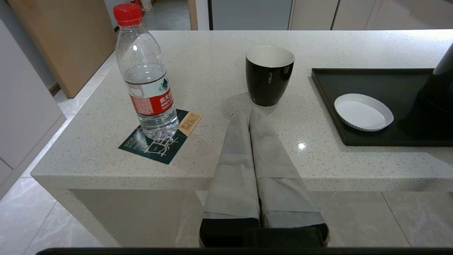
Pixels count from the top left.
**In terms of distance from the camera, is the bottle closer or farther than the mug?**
closer

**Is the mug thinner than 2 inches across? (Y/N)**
N

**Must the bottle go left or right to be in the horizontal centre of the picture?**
right

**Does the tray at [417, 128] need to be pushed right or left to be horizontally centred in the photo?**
left

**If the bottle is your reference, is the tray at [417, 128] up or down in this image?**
down

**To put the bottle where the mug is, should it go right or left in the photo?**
right

